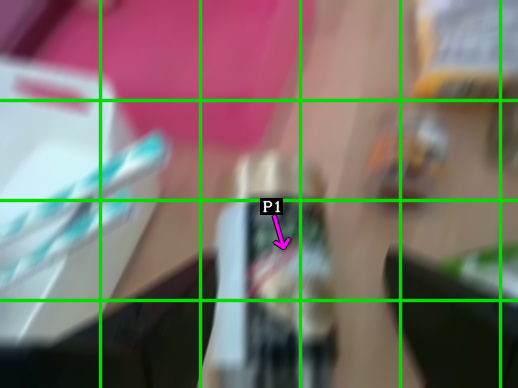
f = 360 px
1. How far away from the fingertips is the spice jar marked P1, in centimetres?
4.4
